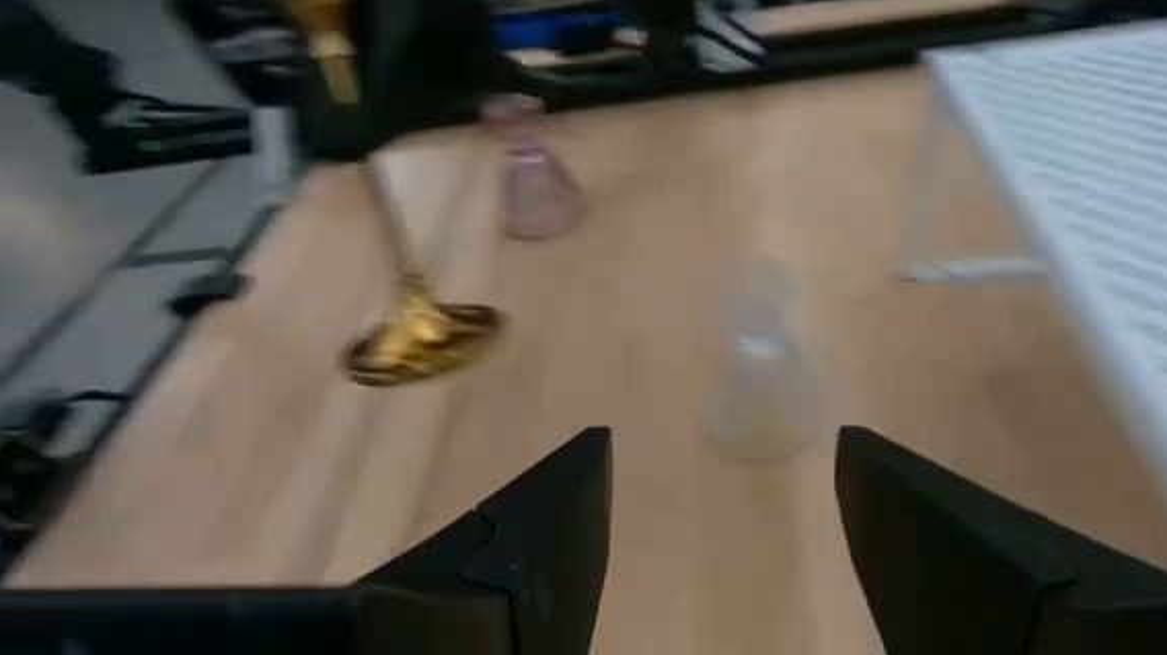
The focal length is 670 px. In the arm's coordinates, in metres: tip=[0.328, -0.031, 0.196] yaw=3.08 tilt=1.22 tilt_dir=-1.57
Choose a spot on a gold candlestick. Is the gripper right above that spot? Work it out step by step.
Gold candlestick: pixel (436, 335)
Where the gripper would land: below the picture
Error right in the picture ~ -0.183 m
Error up in the picture ~ 0.256 m
Picture right, in the arm's axes = (cos(yaw), sin(yaw)) = (cos(3.08), sin(3.08)) = (-0.998, 0.062)
Picture up, in the arm's axes = (-sin(yaw), cos(yaw)) = (-0.062, -0.998)
Move = error right * picture right + error up * picture up = -0.183 * (-0.998, 0.062) + 0.256 * (-0.062, -0.998) = (0.167, -0.267) m
New position = tip + move = (0.328, -0.031) + (0.167, -0.267) = (0.495, -0.298) m
Distance to move = sqrt(0.167**2 + (-0.267)**2) = 0.315 m
Lined up (within 0.02 m)? 0.315 >= 0.02, so no
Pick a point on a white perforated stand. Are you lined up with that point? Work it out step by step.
White perforated stand: pixel (1139, 128)
Where the gripper would land: below the picture
Error right in the picture ~ 0.170 m
Error up in the picture ~ 0.178 m
Picture right, in the arm's axes = (cos(yaw), sin(yaw)) = (cos(3.08), sin(3.08)) = (-0.998, 0.062)
Picture up, in the arm's axes = (-sin(yaw), cos(yaw)) = (-0.062, -0.998)
Move = error right * picture right + error up * picture up = 0.170 * (-0.998, 0.062) + 0.178 * (-0.062, -0.998) = (-0.181, -0.167) m
New position = tip + move = (0.328, -0.031) + (-0.181, -0.167) = (0.147, -0.198) m
Distance to move = sqrt((-0.181)**2 + (-0.167)**2) = 0.246 m
Lined up (within 0.02 m)? 0.246 >= 0.02, so no
